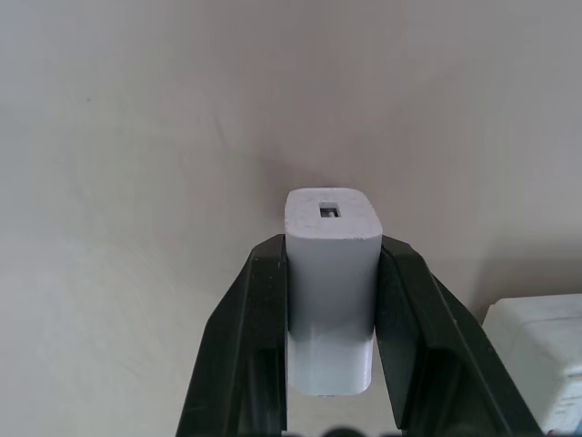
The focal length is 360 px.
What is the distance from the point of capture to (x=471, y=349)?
0.06 m

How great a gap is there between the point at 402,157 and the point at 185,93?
62 millimetres

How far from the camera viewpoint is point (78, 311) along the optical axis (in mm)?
124

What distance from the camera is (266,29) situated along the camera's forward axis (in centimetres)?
8.8

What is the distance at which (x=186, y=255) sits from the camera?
0.12m

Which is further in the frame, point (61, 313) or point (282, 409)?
point (61, 313)

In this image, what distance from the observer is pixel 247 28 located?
8.8 centimetres

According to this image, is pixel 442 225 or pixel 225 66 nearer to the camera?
pixel 225 66

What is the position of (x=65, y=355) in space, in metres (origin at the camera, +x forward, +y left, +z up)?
(0.131, 0.084, -0.050)

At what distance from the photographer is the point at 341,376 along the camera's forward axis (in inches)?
3.56

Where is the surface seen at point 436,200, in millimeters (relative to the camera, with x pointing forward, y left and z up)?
(108, -44, 6)

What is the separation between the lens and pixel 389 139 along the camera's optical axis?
0.10 m

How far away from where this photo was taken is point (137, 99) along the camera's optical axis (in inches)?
3.74

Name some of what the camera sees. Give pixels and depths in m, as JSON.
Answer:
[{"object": "white charger", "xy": [331, 274], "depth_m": 0.080}]

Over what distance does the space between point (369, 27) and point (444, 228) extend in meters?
0.06

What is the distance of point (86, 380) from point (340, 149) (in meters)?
0.13

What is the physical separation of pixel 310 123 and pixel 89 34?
0.06 meters

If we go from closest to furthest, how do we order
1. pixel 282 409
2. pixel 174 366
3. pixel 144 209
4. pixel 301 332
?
pixel 282 409
pixel 301 332
pixel 144 209
pixel 174 366
